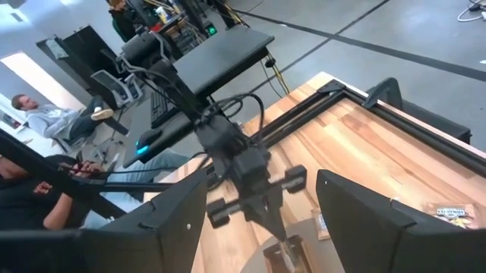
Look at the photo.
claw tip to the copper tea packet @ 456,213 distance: 0.424 metres
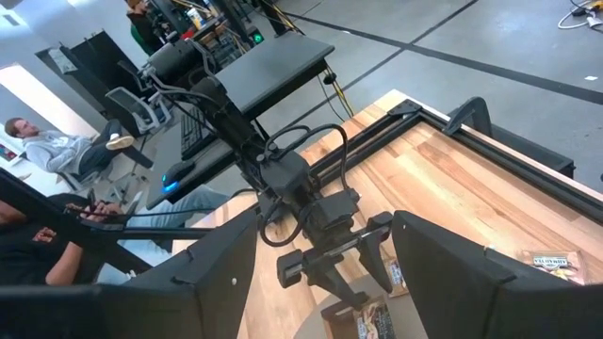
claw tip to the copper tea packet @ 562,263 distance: 0.423 metres
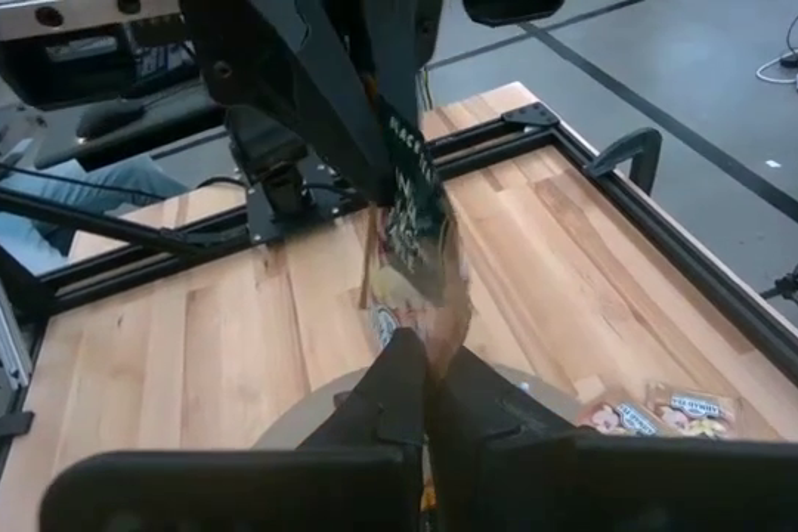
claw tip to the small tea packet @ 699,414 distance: 0.377 metres
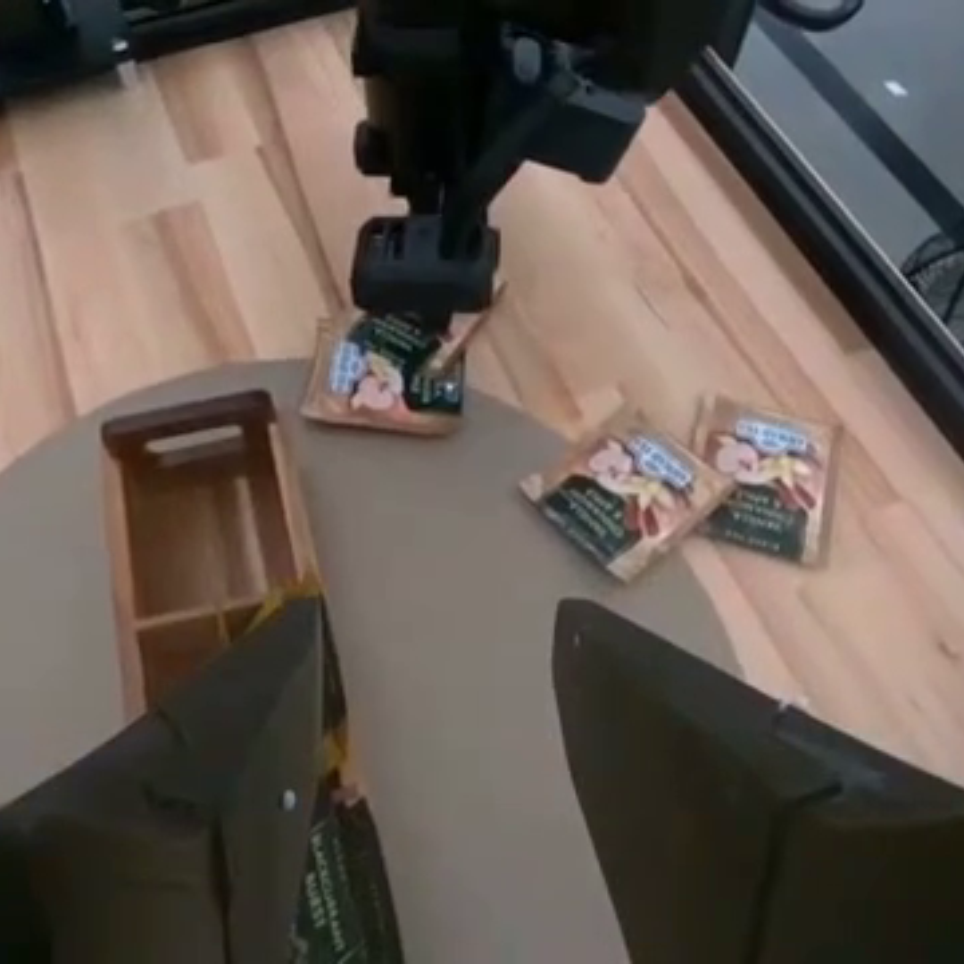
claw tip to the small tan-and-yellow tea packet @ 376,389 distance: 0.317 metres
